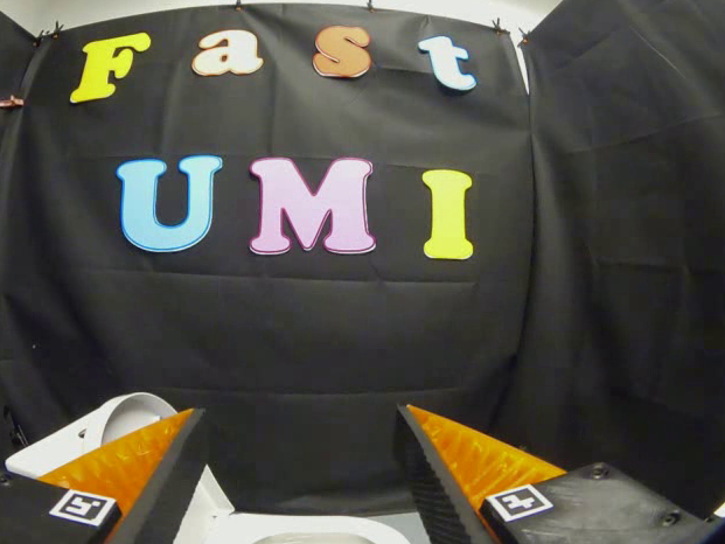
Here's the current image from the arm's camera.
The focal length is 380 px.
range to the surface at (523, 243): 1.124 m
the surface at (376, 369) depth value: 1.018 m
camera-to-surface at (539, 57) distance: 1.103 m
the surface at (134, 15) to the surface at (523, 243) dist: 1.918 m
